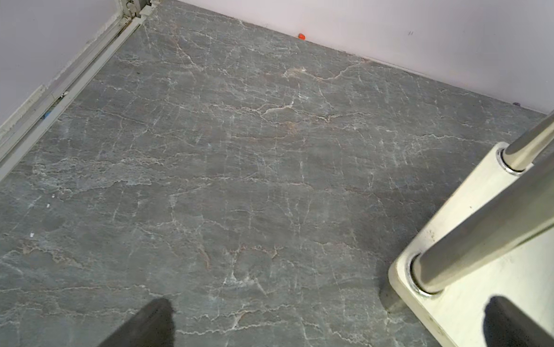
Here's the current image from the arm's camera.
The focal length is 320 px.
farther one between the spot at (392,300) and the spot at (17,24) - the spot at (17,24)
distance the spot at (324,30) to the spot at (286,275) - 13 in
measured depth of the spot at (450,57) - 17 in
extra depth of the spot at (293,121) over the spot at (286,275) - 3 in
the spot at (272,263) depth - 11 in
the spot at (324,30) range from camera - 17 in
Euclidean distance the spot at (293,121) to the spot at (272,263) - 6 in
